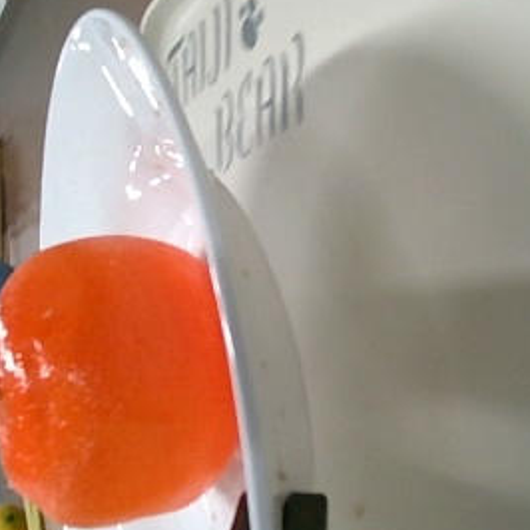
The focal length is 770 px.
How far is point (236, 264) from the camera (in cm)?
14.2
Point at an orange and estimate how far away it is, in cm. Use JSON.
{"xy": [114, 407], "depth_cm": 16.9}
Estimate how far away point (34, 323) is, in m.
0.173
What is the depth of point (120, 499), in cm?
17.5
